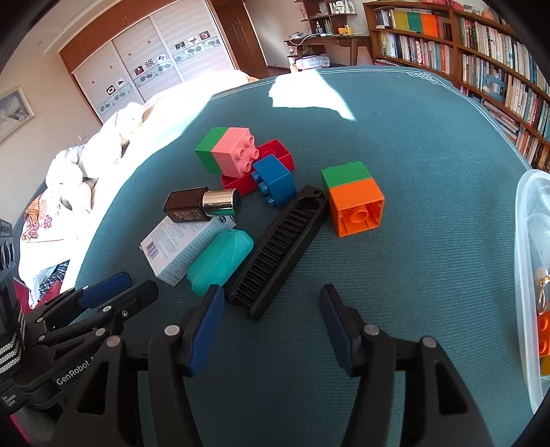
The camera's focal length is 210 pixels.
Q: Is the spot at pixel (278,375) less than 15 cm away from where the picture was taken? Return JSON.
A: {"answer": true}
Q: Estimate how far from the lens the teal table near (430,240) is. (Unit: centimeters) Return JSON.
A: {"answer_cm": 11.5}
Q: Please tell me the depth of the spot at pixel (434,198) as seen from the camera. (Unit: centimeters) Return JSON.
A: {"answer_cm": 12.9}
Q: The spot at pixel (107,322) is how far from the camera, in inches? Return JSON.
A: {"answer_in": 3.7}
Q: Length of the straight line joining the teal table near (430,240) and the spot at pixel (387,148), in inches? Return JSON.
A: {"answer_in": 4.1}
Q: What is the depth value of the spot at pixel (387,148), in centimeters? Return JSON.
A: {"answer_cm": 17.1}
